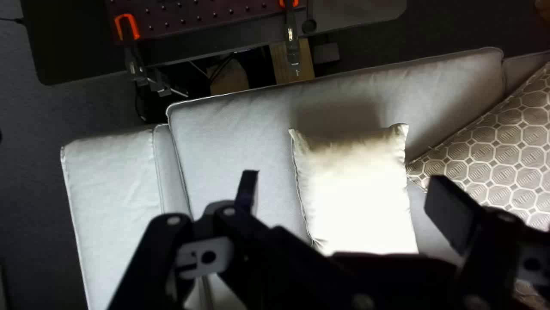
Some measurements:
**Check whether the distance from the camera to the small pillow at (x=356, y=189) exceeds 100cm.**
No.

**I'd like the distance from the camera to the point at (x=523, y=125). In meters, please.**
0.672

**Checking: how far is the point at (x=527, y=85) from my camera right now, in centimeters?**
72.2

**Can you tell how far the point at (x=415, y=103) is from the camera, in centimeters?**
80.0

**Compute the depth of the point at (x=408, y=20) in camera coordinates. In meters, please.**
1.333

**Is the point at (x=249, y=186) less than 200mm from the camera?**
Yes.

